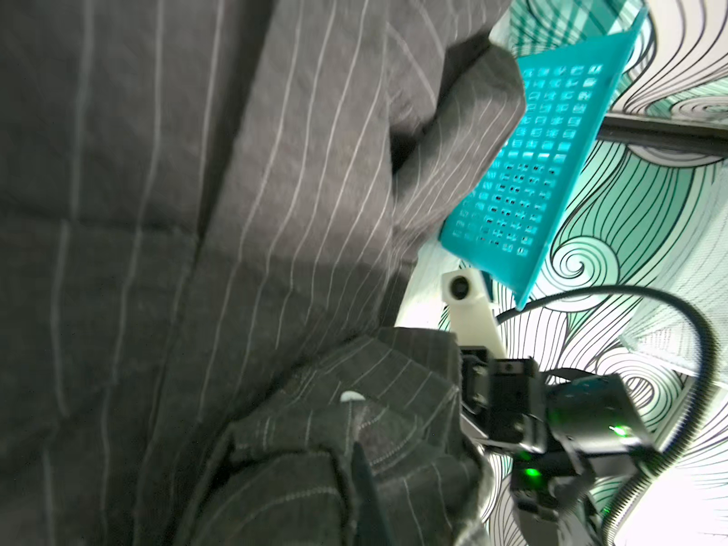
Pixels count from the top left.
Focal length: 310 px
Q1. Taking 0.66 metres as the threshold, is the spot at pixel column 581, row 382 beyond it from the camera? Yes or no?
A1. no

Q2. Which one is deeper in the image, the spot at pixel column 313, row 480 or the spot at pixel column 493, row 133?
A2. spot at pixel column 493, row 133

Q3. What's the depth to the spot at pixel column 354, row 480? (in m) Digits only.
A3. 0.07

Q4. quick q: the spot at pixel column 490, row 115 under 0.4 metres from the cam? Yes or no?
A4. yes

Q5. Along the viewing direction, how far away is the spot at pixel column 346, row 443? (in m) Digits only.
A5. 0.09

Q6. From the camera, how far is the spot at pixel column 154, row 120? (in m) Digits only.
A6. 0.06

